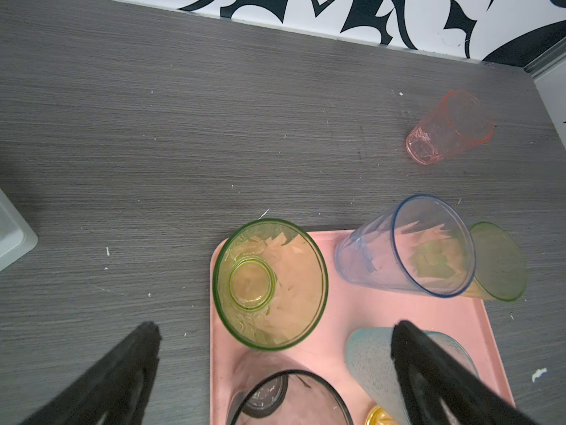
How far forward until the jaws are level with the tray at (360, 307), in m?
0.164 m.
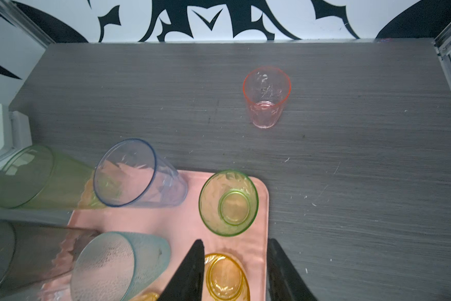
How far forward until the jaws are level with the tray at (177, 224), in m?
0.167 m.
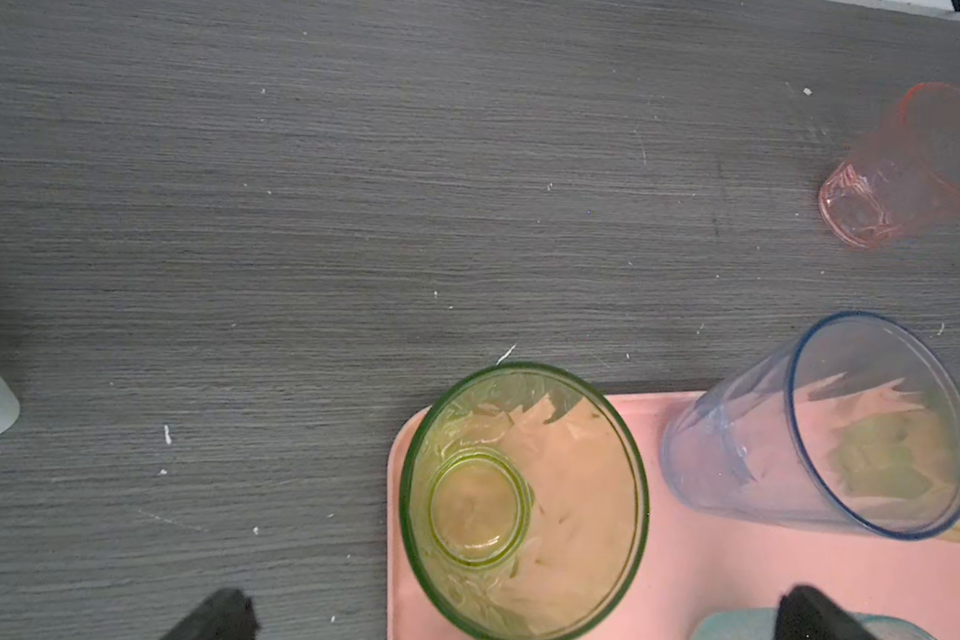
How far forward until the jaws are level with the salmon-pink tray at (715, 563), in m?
0.164 m.
